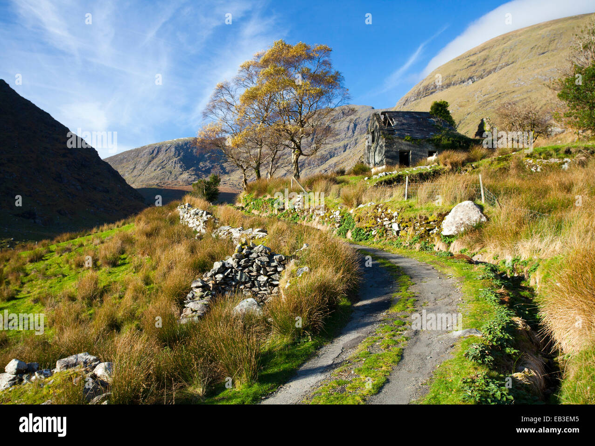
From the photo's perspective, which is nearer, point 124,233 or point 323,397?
point 323,397

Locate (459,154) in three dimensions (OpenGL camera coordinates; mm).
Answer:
(14316, 6053, -24674)

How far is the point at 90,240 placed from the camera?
60.3 ft

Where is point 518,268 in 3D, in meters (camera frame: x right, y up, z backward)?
(5.96, -1.22, -7.51)

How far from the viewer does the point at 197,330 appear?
590 cm

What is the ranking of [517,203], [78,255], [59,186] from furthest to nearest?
[59,186], [78,255], [517,203]

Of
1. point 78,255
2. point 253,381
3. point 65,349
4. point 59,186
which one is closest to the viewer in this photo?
point 253,381

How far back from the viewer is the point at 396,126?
30911 mm

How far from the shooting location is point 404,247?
12416 millimetres

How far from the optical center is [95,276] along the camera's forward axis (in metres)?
11.6

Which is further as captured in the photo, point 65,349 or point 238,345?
point 65,349

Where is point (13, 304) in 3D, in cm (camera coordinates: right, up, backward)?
(-1088, -314, -1082)

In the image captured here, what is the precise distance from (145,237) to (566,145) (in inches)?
1143

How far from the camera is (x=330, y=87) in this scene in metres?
26.4

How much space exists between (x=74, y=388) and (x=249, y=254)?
5259 millimetres

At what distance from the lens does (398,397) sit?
3.50 metres

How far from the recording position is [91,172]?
68.7 meters

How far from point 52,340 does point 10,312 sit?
17.5ft

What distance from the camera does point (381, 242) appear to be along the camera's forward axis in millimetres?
13546

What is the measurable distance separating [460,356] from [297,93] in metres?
25.3

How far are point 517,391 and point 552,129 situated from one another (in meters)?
37.5

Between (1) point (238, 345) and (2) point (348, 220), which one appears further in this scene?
(2) point (348, 220)
